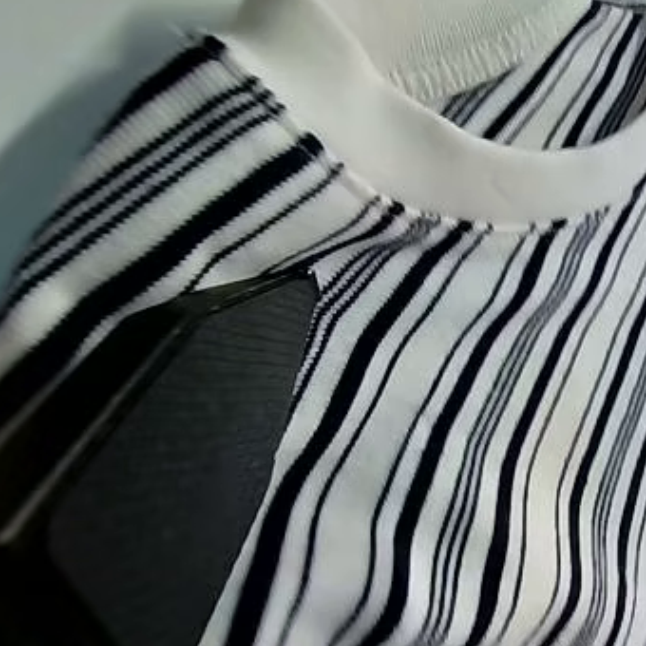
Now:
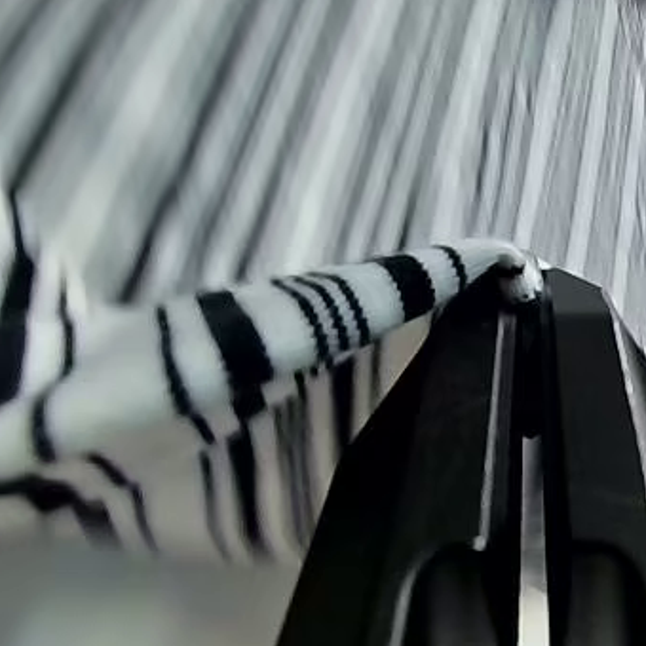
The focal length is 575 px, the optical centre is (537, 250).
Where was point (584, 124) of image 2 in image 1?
out of view
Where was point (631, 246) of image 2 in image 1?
out of view
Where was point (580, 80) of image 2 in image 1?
out of view
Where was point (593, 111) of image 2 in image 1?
out of view
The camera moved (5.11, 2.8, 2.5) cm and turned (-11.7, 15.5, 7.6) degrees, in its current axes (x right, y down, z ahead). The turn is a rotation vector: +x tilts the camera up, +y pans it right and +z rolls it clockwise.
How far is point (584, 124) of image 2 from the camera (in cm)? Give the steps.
Same point in image 1: out of view, so can't triangulate
Estimated depth: about 23.9 cm
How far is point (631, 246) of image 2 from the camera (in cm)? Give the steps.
Same point in image 1: out of view, so can't triangulate
Estimated depth: about 25.9 cm
